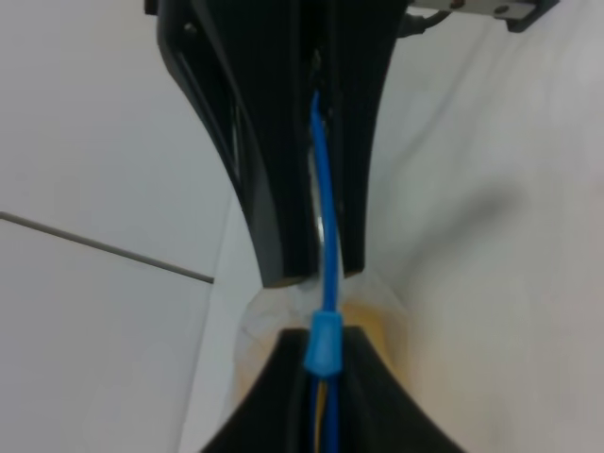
Q: What's the z-distance of the blue slider near x=323, y=346 from the camera?
A: about 10.4cm
Q: What's the z-distance of the zipper strip near x=327, y=225 from the camera?
A: about 11.4cm
Q: What's the z-distance of the spot at pixel x=436, y=144 from the camera?
A: about 29.8cm
Q: What's the z-distance of the spot at pixel x=307, y=160 from the camera?
A: about 11.8cm
Q: What's the z-distance of the spot at pixel x=253, y=139 from the camera?
A: about 11.9cm
